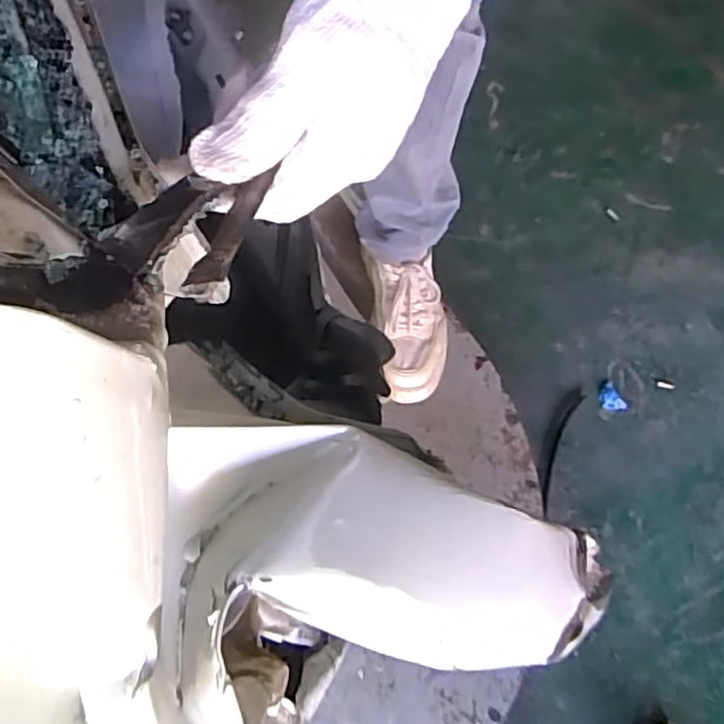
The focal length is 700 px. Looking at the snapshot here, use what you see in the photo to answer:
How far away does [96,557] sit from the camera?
0.731ft

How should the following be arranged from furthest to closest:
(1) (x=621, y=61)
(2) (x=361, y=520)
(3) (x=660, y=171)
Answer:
(1) (x=621, y=61) → (3) (x=660, y=171) → (2) (x=361, y=520)

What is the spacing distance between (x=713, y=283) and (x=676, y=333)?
0.215 m

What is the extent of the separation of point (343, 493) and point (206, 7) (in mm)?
813

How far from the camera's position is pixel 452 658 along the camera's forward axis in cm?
33.0

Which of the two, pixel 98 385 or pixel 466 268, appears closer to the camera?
pixel 98 385

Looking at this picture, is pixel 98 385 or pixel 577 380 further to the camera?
pixel 577 380

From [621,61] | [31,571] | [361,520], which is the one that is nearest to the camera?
[31,571]

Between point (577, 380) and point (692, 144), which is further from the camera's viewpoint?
point (692, 144)

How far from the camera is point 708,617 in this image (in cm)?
155.1

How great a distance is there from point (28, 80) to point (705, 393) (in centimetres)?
178.3

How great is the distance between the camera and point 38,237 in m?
0.249

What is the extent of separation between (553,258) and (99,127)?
1805 millimetres

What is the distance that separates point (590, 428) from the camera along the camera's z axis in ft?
5.635

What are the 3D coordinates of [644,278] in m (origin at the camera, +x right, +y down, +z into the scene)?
(0.741, -0.225, 1.950)

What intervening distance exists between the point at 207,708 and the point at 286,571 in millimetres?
66

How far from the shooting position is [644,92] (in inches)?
91.17

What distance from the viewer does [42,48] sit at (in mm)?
294

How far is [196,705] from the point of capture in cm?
27.9

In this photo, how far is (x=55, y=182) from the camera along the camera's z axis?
0.900 feet

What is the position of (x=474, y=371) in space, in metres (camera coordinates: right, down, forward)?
(0.247, 0.018, 1.619)

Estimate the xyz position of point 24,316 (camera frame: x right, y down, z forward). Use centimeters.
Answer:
(-10.2, -1.4, 20.1)

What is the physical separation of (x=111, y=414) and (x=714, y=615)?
162.1 centimetres
